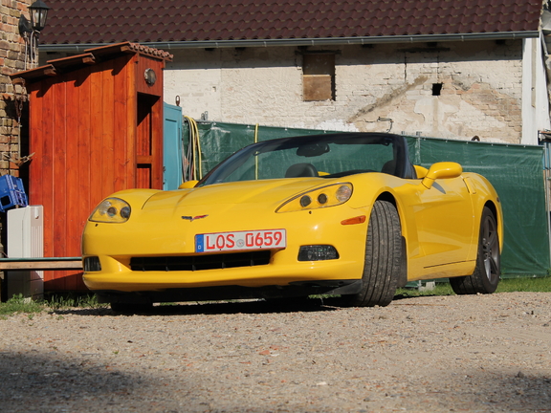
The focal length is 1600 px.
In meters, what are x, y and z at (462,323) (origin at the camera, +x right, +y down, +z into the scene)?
(1.10, 0.69, 9.45)

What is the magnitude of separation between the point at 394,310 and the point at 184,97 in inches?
1156

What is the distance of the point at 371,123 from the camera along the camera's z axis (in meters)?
38.2

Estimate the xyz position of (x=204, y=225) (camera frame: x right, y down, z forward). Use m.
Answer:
(-0.45, 0.12, 10.14)

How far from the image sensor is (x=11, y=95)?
663 inches

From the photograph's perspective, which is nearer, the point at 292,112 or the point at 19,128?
the point at 19,128

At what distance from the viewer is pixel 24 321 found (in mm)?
10514

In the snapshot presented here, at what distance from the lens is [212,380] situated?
21.2ft

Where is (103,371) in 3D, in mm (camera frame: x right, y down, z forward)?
(-733, 705, 6860)

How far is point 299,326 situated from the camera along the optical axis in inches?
356

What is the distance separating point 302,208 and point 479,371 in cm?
351

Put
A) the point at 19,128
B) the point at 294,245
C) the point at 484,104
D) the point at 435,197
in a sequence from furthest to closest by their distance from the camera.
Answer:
1. the point at 484,104
2. the point at 19,128
3. the point at 435,197
4. the point at 294,245

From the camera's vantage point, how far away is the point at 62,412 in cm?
551

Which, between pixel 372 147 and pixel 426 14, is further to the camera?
pixel 426 14

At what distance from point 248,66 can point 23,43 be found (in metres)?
21.6

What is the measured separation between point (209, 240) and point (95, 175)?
5.83m

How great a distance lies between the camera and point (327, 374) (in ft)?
21.9

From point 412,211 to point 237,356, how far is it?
427 cm

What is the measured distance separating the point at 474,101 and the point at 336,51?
11.8 ft

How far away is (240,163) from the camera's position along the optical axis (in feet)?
42.3

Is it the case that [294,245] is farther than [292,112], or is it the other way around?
[292,112]

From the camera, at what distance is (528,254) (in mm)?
21501

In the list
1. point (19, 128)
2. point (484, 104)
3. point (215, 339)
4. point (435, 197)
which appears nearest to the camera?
point (215, 339)
